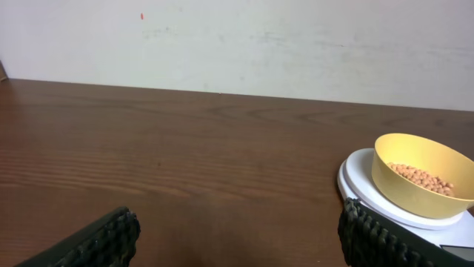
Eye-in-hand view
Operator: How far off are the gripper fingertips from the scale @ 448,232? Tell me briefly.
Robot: Close to 11.9 inches.
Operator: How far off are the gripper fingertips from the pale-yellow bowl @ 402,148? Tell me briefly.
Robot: Close to 12.9 inches.
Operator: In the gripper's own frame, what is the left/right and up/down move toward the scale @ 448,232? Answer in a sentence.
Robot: To center the scale @ 448,232 on the tool axis, the gripper moves 9.3 inches to the right and 5.7 inches down.
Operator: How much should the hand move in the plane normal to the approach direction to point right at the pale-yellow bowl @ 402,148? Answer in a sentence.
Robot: The gripper should go 9.0 inches to the right and 3.6 inches down.
